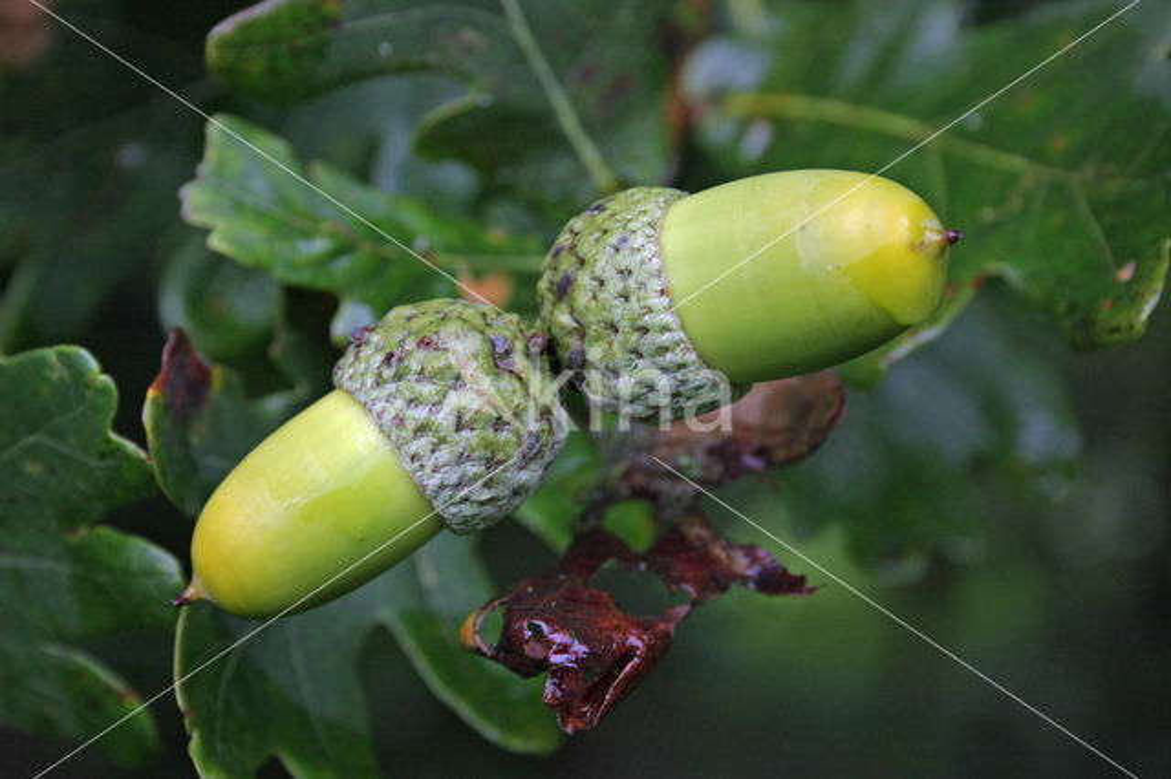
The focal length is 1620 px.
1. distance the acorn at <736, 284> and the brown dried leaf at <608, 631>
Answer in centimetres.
2.7
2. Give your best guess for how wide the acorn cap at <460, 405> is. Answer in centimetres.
1.8
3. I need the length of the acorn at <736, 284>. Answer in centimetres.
3.1
